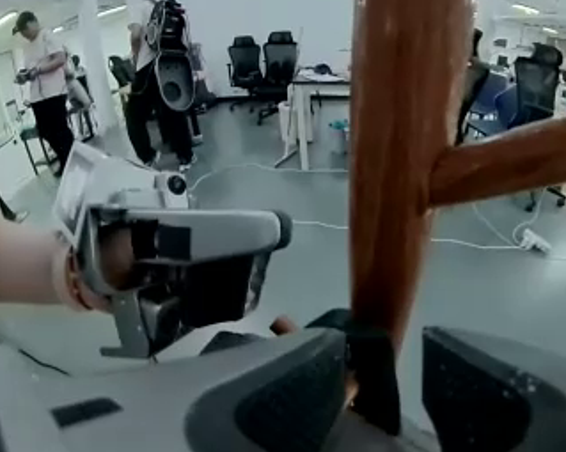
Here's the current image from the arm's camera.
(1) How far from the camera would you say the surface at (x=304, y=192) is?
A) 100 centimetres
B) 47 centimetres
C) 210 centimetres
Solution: C
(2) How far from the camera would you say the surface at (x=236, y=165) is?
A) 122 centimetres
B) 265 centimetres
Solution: B
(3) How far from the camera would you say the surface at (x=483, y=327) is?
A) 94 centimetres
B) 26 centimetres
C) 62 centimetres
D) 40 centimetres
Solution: A
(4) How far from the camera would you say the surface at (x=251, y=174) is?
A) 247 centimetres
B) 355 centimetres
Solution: A
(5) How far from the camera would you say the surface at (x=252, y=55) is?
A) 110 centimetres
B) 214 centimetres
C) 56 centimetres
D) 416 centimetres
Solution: D
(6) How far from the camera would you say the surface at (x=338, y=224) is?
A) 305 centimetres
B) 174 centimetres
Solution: B
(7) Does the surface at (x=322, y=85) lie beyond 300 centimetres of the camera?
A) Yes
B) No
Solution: B
